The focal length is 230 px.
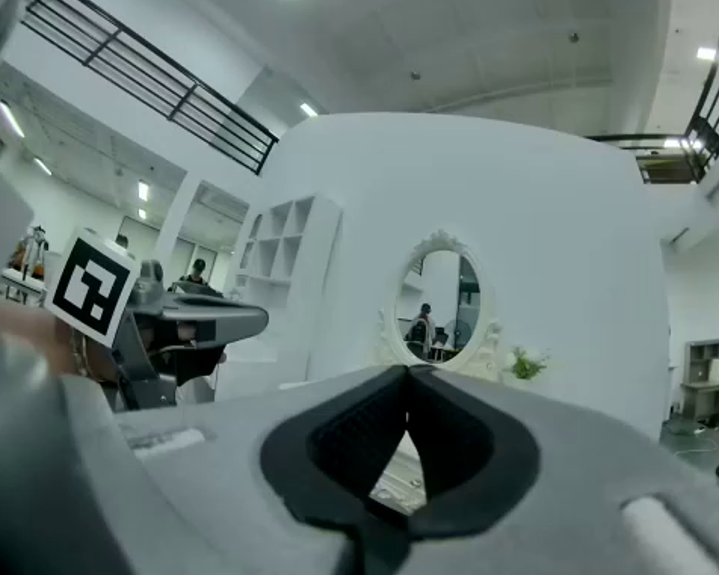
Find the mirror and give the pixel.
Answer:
[443, 302]

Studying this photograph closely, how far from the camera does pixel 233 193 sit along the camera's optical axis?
297.3 cm

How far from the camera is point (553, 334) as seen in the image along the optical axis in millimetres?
709

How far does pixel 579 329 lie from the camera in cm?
64.6

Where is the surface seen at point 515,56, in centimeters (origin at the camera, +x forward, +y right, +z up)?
(216.1, 259.9, 411.2)

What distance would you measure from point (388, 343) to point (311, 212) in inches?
38.83

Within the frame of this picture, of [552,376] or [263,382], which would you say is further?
[263,382]

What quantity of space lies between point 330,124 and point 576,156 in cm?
254.9

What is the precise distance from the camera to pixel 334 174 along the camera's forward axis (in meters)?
1.912

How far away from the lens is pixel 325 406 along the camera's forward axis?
0.078 meters

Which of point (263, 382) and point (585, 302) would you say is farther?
point (263, 382)

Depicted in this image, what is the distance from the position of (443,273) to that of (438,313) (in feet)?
0.667

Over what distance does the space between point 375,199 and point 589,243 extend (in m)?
1.294

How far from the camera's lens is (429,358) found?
1065 mm

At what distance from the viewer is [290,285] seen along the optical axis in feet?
4.769

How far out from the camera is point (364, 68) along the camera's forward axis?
346.1cm

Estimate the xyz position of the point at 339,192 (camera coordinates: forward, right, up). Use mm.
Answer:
(1787, -187, 771)

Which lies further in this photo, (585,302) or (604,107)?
(604,107)
